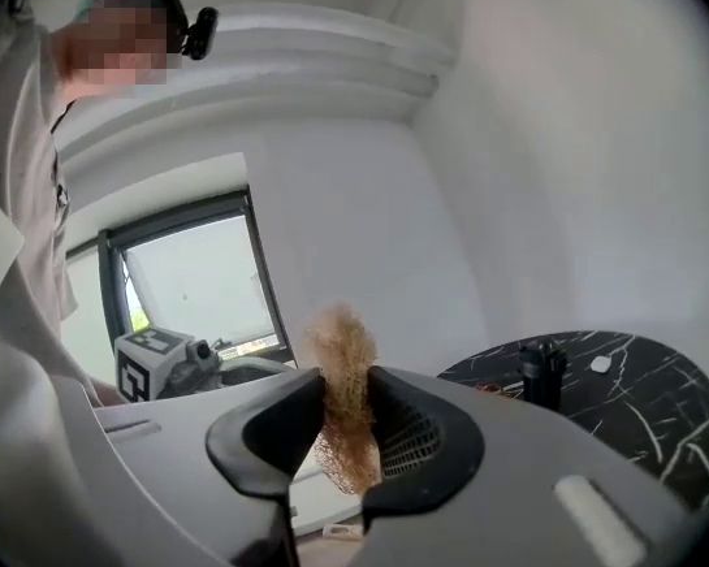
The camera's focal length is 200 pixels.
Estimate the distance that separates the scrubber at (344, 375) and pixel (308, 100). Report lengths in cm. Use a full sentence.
The scrubber at (344, 375) and pixel (308, 100) sit about 106 centimeters from each other.
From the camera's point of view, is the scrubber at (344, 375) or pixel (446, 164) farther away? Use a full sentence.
In this photo, of pixel (446, 164) and the scrubber at (344, 375), the more distant one is pixel (446, 164).
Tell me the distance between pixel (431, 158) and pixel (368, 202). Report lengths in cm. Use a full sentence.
A straight line from pixel (431, 158) to pixel (368, 202) would be 55 centimeters long.
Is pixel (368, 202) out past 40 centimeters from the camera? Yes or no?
yes
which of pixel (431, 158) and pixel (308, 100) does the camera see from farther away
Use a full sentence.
Of pixel (431, 158) and pixel (308, 100), the more remote from the camera is pixel (431, 158).
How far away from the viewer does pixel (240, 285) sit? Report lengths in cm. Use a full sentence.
The estimated depth of pixel (240, 285) from the camera is 109 centimeters.
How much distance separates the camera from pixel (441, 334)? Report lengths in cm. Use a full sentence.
Along the camera's viewing axis, pixel (441, 334) is 95 centimeters out.
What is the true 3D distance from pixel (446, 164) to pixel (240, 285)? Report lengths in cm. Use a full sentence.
A straight line from pixel (446, 164) to pixel (240, 285) would be 139 centimeters long.
